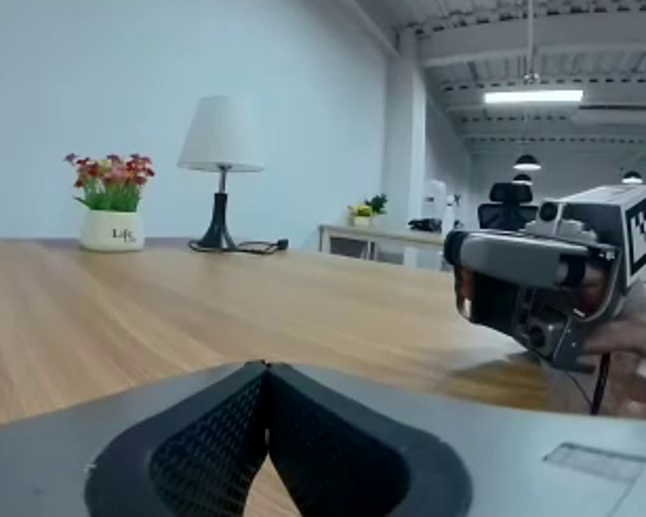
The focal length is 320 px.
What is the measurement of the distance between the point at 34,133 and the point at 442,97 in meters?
3.844

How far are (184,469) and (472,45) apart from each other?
3.142 metres

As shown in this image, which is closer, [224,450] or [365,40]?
[224,450]

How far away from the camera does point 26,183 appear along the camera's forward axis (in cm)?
62.9

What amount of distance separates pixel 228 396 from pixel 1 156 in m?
0.992

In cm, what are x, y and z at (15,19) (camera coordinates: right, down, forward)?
(-83.0, -64.3, 45.6)

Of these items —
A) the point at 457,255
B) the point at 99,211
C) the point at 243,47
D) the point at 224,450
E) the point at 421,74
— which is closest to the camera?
the point at 224,450

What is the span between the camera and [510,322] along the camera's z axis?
0.768 ft

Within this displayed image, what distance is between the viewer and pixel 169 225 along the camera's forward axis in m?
1.056

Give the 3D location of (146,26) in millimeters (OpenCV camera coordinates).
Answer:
(-576, -787, 783)

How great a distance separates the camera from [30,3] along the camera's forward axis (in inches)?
18.43

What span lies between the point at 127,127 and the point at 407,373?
1.044 meters

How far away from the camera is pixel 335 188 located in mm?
1936

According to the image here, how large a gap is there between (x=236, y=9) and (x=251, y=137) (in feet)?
3.042

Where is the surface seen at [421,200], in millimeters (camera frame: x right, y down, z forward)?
(809, -448, 2582)

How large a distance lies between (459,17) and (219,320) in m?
3.033

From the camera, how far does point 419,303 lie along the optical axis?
39.7 cm

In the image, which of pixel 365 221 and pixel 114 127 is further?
pixel 365 221

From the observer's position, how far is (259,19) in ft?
3.871

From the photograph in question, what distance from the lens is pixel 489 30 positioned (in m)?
2.197

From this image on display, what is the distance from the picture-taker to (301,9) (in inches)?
55.03

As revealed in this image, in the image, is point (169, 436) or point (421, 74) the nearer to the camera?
point (169, 436)

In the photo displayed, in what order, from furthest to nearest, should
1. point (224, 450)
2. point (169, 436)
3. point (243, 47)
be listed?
point (243, 47) > point (224, 450) > point (169, 436)
